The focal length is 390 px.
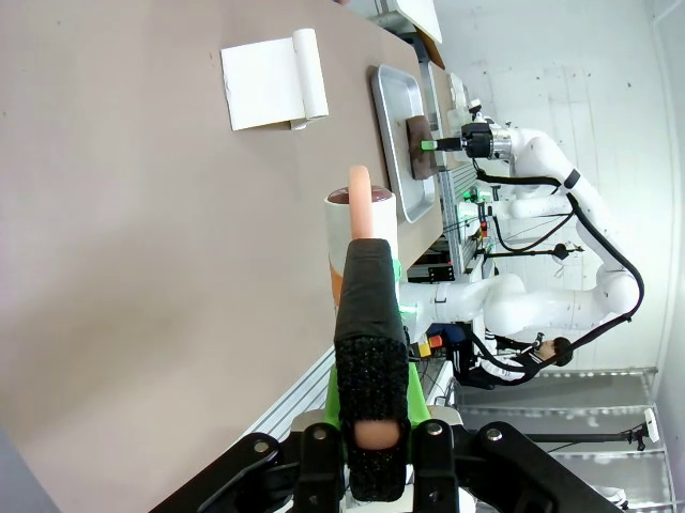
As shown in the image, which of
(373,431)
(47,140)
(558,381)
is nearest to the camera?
(373,431)

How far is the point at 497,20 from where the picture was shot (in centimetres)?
289.2

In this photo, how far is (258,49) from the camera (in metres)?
0.40

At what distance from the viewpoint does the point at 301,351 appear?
0.53 meters

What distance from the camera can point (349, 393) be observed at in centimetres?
9.6

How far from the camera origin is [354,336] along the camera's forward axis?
93mm

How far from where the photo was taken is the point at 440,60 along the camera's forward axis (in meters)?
3.12

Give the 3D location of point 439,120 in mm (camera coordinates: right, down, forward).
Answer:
(508, -748, 1904)

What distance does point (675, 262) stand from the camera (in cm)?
277.2

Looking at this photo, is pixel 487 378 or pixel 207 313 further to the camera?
pixel 487 378

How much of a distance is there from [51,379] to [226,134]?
0.31 meters

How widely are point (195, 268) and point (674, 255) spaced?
4115 millimetres

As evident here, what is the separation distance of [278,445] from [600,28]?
3975 mm

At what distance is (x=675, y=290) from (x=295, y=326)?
4100 millimetres

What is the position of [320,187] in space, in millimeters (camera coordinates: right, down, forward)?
(-33, -114, 581)

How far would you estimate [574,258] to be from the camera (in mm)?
3266

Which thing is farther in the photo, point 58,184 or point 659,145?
point 659,145

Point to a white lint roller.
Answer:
[382,227]
